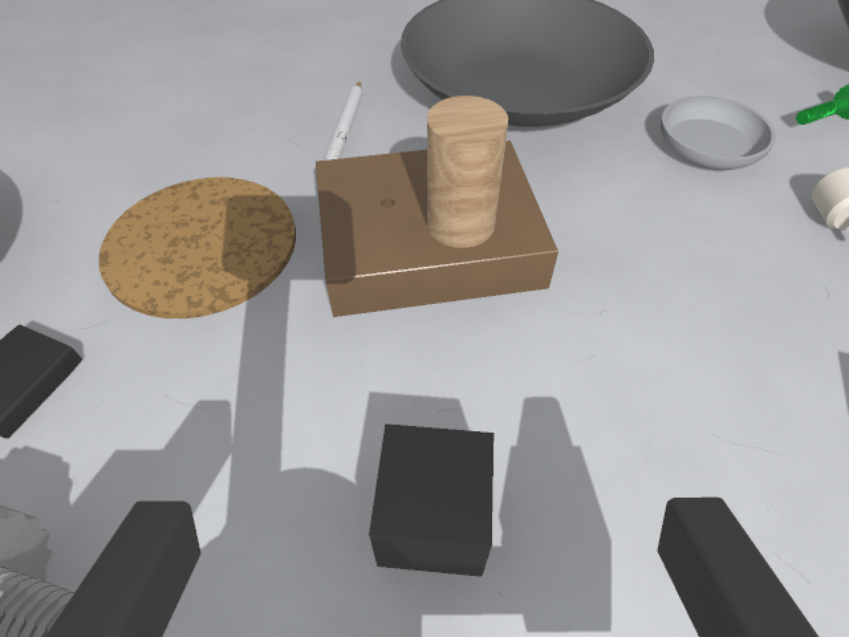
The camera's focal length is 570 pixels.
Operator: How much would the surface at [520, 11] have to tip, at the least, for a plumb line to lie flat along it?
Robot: 43 deg
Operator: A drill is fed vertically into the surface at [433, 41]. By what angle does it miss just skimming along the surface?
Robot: 46 deg
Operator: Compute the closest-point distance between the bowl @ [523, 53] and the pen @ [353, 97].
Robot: 33 mm
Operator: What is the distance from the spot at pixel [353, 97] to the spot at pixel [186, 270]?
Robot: 147 mm
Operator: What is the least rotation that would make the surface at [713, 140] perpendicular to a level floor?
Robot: 90 deg
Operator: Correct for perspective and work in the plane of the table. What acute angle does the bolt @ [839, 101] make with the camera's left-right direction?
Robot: 25 deg
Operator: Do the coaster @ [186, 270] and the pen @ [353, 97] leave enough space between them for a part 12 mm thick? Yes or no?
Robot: yes
